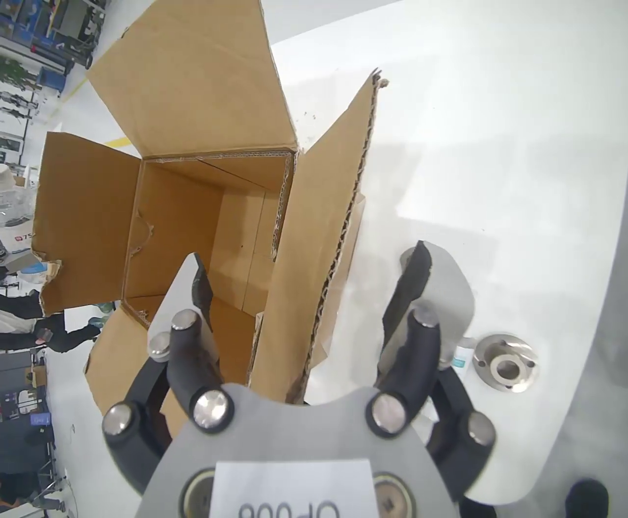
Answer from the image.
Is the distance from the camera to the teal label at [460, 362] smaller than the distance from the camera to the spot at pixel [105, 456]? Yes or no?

Yes

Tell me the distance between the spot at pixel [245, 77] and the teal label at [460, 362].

About 31.4 cm

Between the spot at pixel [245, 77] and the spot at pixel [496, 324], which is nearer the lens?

The spot at pixel [245, 77]

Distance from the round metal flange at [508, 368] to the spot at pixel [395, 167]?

About 24.9 cm

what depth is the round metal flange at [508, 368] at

About 20.6 cm

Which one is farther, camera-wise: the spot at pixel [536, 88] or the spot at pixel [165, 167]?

The spot at pixel [165, 167]

